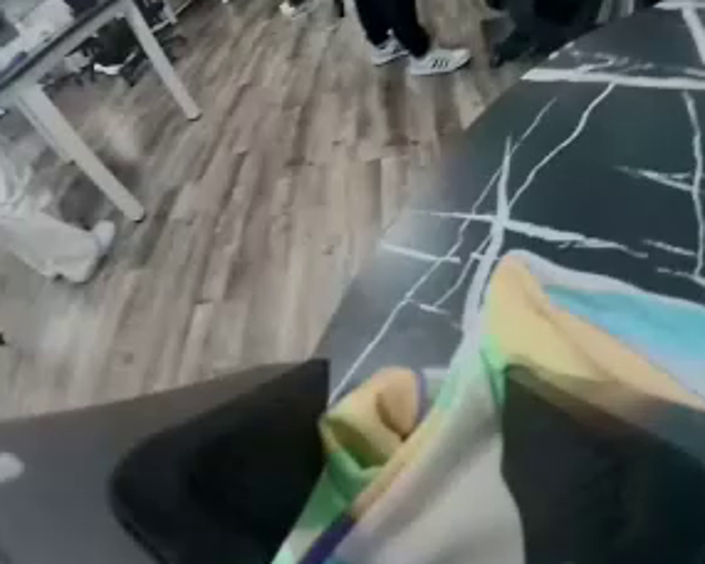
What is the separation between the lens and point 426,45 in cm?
136.6

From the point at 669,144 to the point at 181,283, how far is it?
1.34 m

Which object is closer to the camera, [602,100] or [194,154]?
[602,100]

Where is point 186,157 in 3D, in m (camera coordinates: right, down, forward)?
(-0.805, -0.555, 1.671)

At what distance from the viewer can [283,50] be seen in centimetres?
199.6

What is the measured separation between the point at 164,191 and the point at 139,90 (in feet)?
5.07

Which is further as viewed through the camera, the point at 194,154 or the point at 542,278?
the point at 194,154

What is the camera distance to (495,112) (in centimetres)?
17.1

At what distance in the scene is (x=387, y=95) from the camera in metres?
1.42

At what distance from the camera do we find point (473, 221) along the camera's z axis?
14.5 centimetres

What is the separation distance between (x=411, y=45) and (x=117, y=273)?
1522mm

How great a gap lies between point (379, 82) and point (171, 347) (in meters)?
1.31

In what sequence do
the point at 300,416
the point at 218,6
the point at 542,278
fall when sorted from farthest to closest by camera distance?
the point at 218,6
the point at 542,278
the point at 300,416

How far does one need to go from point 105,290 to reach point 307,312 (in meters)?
0.90

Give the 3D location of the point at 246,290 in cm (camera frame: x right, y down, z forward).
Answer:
(-31.9, 3.2, 114.6)

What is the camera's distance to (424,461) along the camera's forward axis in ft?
0.35

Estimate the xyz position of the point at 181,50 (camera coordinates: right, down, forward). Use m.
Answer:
(-1.519, -1.834, 2.664)

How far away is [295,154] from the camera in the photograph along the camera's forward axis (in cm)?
140.2

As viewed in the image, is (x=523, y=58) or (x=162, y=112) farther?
(x=162, y=112)

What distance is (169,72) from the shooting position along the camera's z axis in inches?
64.76

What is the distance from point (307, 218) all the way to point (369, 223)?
21.9 centimetres

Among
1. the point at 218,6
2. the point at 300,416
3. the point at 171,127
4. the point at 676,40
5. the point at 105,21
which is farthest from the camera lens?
the point at 218,6

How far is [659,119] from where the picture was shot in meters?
0.13
